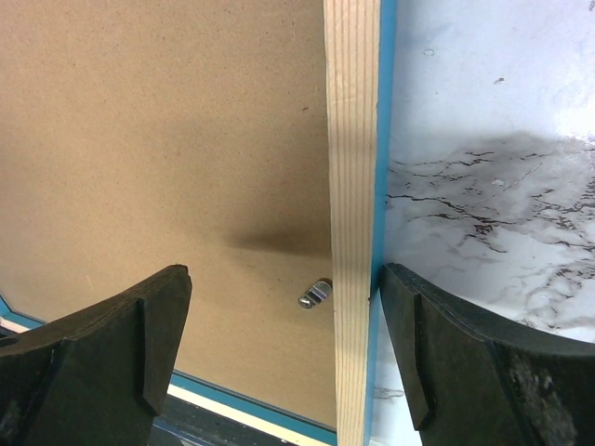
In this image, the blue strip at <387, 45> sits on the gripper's right.
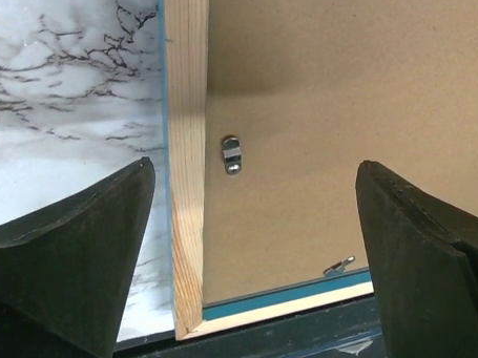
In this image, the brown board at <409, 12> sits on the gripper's right.
